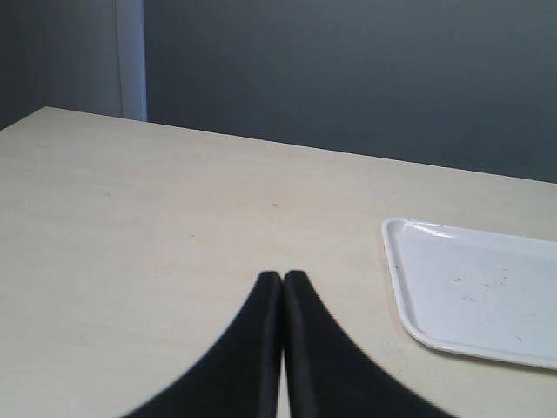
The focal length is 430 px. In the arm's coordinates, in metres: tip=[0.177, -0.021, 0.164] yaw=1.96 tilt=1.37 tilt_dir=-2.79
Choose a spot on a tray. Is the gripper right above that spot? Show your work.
Tray: pixel (479, 287)
Spot straight below the gripper: below the picture
Gap right in the picture ≈ 0.238 m
Gap up in the picture ≈ 0.236 m
Picture right, in the arm's axes = (cos(yaw), sin(yaw)) = (cos(1.96), sin(1.96)) = (-0.379, 0.925)
Picture up, in the arm's axes = (-sin(yaw), cos(yaw)) = (-0.925, -0.379)
Move = gap right × picture right + gap up × picture up = 0.238 × (-0.379, 0.925) + 0.236 × (-0.925, -0.379) = (-0.309, 0.131) m
Goal = tip + move = (0.177, -0.021) + (-0.309, 0.131) = (-0.132, 0.110) m
Length of the move = √((-0.309)² + 0.131²) = 0.336 m
Lined up (within 0.02 m)? 0.336 ≥ 0.02, so no
